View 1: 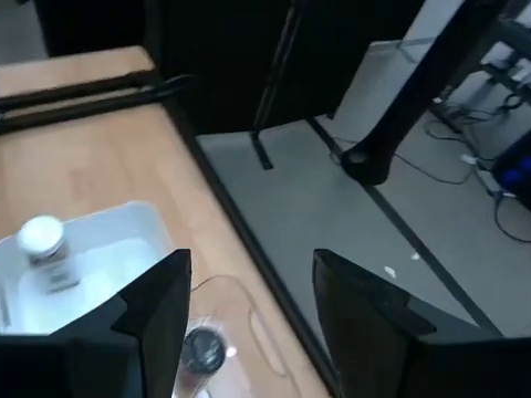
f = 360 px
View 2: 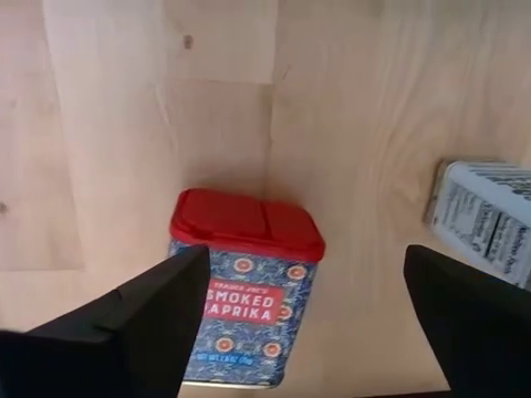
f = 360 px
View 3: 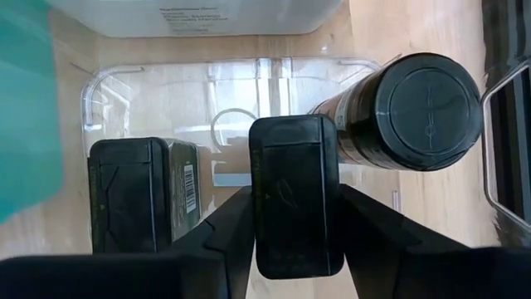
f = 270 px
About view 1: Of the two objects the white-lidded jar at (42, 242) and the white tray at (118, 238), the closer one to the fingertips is the white-lidded jar.
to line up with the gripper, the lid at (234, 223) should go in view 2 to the right.
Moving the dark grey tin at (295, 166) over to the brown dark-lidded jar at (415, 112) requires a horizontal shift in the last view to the right.
